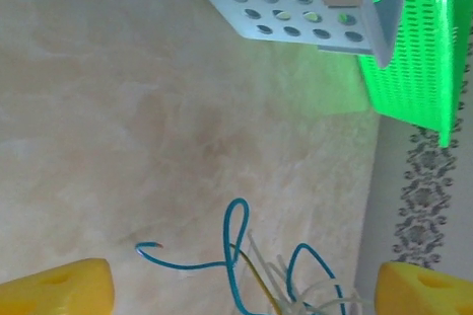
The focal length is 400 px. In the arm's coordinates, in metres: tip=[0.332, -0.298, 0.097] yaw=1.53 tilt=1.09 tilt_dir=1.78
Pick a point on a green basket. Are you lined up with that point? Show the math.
Green basket: pixel (415, 90)
Going straight down, the gripper lands at: (31, 210)
Offset right in the image ≈ 0.375 m
Offset up in the image ≈ 0.003 m
Image right, in the arm's axes = (cos(yaw), sin(yaw)) = (cos(1.53), sin(1.53)) = (0.041, 0.999)
Image up, in the arm's axes = (-sin(yaw), cos(yaw)) = (-0.999, 0.041)
Move = offset right × image right + offset up × image up = 0.375 × (0.041, 0.999) + 0.003 × (-0.999, 0.041) = (0.012, 0.375) m
New position = tip + move = (0.332, -0.298) + (0.012, 0.375) = (0.344, 0.077) m
Distance to move = √(0.012² + 0.375²) = 0.375 m
Lined up (within 0.02 m)? 0.375 ≥ 0.02, so no
